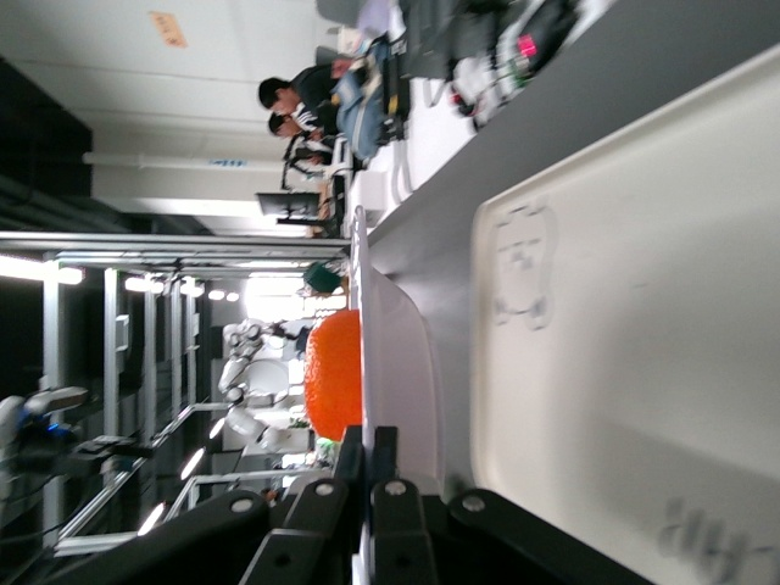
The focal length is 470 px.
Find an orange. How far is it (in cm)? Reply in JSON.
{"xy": [332, 378], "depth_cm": 20.9}
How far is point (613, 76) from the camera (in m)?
0.277
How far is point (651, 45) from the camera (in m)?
0.246
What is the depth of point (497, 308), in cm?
43.1
